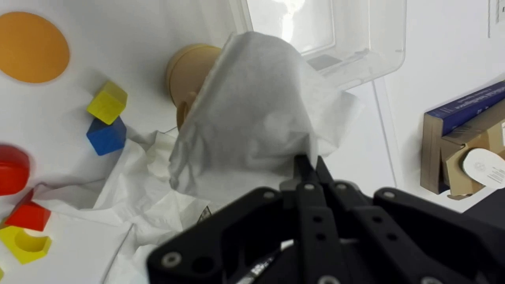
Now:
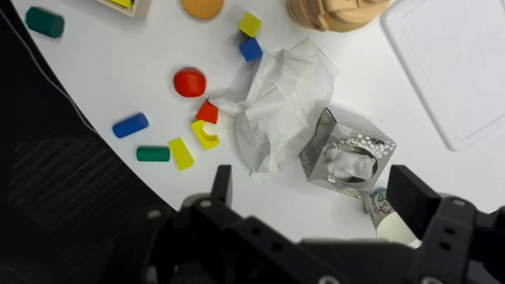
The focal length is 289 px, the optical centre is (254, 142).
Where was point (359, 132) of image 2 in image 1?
hidden
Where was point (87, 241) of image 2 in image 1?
out of view
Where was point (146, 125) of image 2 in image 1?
out of view
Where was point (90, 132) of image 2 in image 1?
out of view
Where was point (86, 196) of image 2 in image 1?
out of view
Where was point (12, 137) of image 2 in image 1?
out of view
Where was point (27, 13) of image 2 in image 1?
out of view
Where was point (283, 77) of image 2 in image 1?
[152, 177]
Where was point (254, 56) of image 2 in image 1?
[109, 151]
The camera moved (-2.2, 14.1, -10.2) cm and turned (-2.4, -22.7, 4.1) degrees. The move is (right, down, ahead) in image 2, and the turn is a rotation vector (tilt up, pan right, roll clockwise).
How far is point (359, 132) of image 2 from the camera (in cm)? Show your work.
Same point in image 1: hidden, so can't triangulate
Depth by eye ≈ 45.9 cm
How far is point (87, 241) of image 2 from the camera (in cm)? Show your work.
Same point in image 1: out of view, so can't triangulate
Depth by eye ≈ 164.7 cm
